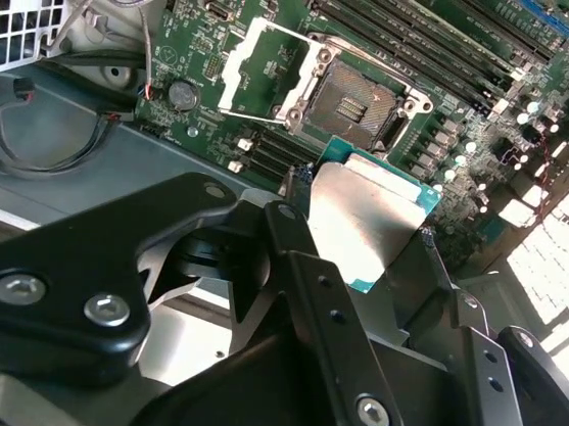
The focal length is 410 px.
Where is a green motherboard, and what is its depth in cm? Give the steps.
Pixel: (434, 86)
Endpoints: (137, 116), (563, 116)
Apparent size = 563 - 137 = 426 px
True size ≈ 32.0 cm
Distance = focal length * true size / apparent size = 410 * 32.0 / 426 = 30.8 cm
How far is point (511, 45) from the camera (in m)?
0.27
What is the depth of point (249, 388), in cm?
6.5
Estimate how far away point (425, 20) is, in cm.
26.3
